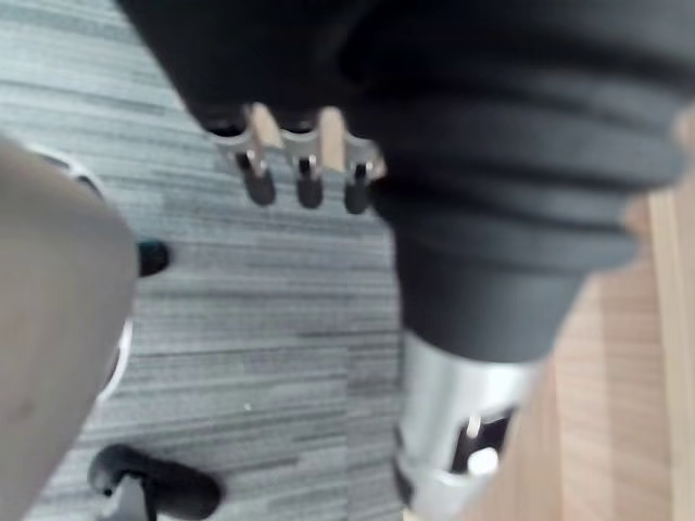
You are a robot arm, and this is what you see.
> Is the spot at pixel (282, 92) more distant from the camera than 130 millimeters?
no
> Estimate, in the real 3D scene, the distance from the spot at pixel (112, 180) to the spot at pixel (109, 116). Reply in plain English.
Between the spot at pixel (112, 180) and the spot at pixel (109, 116), the distance is 10.4 centimeters.
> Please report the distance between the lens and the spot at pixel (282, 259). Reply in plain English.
The spot at pixel (282, 259) lies at roughly 59.8 centimeters from the camera.
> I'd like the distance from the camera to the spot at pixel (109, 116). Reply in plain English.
The spot at pixel (109, 116) is at a depth of 52.1 centimeters.
